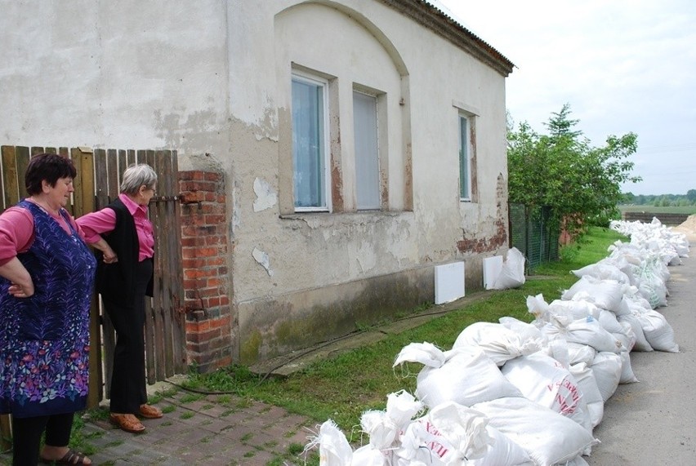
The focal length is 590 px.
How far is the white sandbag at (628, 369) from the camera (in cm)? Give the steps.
Endpoints: (626, 351), (626, 384)
Physical size ~ 28.5 cm
Apparent size = 384 - 351 = 33 px
Distance from the camera = focal length * physical size / apparent size = 590 * 28.5 / 33 = 509.5 cm
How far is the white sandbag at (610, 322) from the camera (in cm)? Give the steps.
Endpoints: (599, 308), (616, 333)
Physical size ~ 27.8 cm
Apparent size = sqrt((616 - 599)**2 + (333 - 308)**2) = 30 px
Distance from the camera = focal length * physical size / apparent size = 590 * 27.8 / 30 = 546.7 cm
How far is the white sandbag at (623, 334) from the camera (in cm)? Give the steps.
Endpoints: (618, 322), (634, 344)
Physical size ~ 27.0 cm
Apparent size = sqrt((634 - 618)**2 + (344 - 322)**2) = 27 px
Distance from the camera = focal length * physical size / apparent size = 590 * 27.0 / 27 = 590.0 cm
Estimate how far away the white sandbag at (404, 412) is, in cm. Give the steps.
Endpoints: (412, 395), (390, 418)
Physical size ~ 14.7 cm
Apparent size = sqrt((412 - 390)**2 + (418 - 395)**2) = 32 px
Distance from the camera = focal length * physical size / apparent size = 590 * 14.7 / 32 = 271.0 cm
